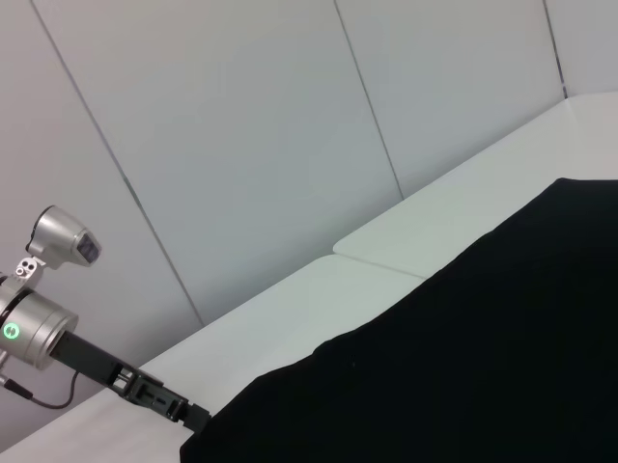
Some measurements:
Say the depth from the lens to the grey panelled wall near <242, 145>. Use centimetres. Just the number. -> 85.5
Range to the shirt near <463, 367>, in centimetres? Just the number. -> 50.9
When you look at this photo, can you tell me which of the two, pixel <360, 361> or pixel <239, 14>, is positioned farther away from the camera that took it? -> pixel <239, 14>
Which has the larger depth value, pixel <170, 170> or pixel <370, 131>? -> pixel <370, 131>
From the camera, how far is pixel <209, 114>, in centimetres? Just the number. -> 82.5
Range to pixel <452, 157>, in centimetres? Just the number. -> 102.7
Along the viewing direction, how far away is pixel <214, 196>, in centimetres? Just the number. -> 85.2
